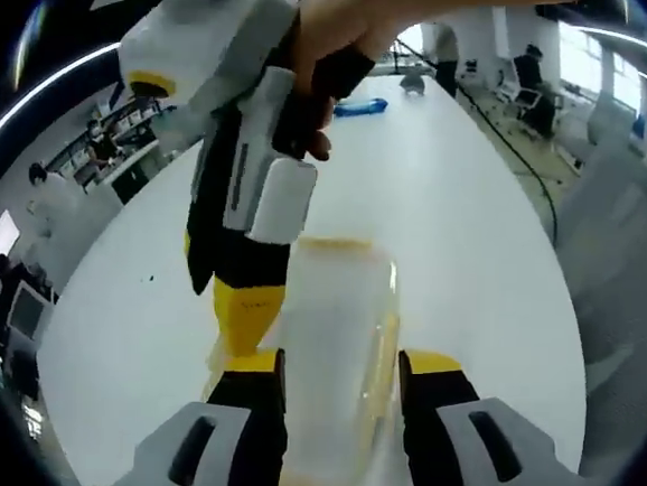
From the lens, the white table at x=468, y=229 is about 253 mm away.
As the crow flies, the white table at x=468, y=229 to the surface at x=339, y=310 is 185 mm.
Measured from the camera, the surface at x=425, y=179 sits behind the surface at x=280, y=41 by 277 mm.
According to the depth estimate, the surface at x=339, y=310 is 223 mm from the camera.
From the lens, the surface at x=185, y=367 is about 205 mm away.
